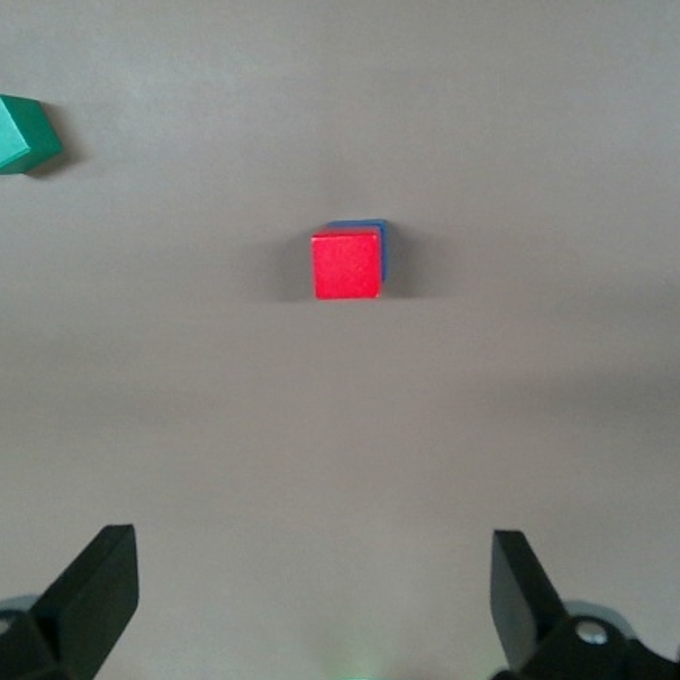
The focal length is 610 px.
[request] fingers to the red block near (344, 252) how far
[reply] approx. 29.9 cm
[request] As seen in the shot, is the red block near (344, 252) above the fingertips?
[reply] yes
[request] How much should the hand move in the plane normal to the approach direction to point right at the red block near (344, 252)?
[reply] right: 0.2 cm, up: 7.9 cm
